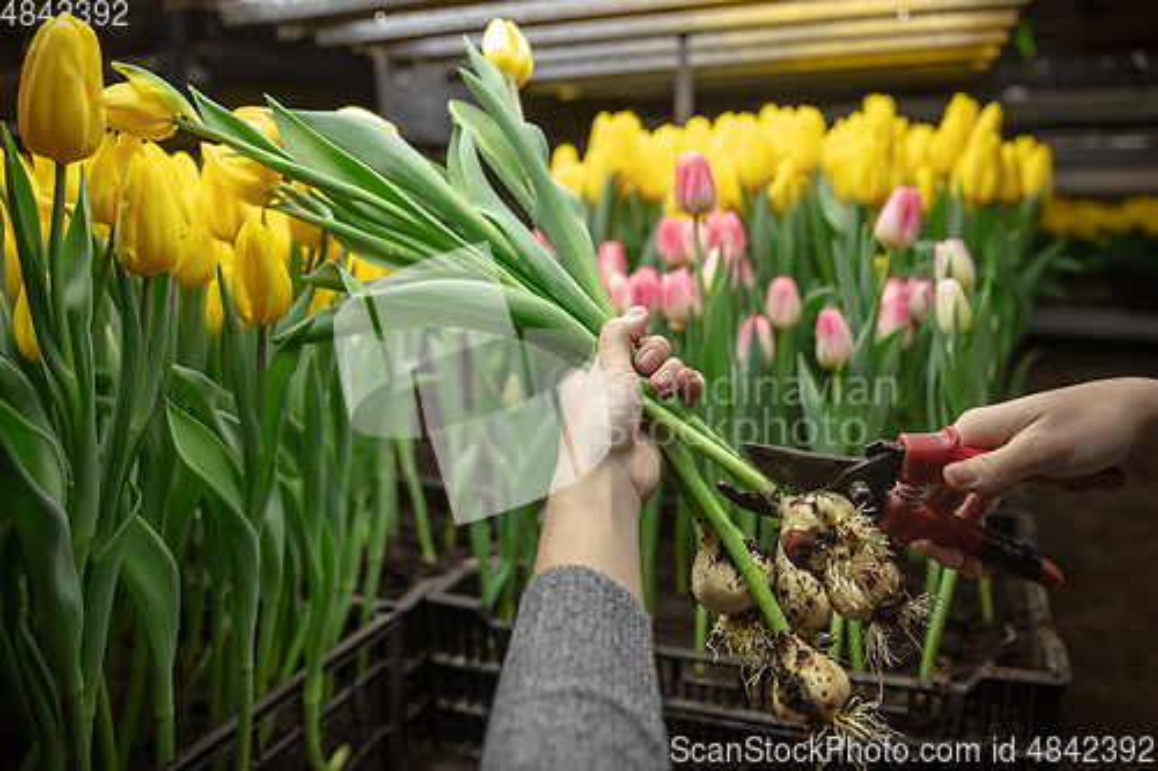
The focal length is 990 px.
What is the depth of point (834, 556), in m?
0.44
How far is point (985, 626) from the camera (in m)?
0.76
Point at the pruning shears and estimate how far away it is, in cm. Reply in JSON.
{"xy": [911, 496], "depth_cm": 47.1}
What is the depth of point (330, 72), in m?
0.65
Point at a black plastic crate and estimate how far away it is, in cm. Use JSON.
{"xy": [751, 711], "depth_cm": 67.7}
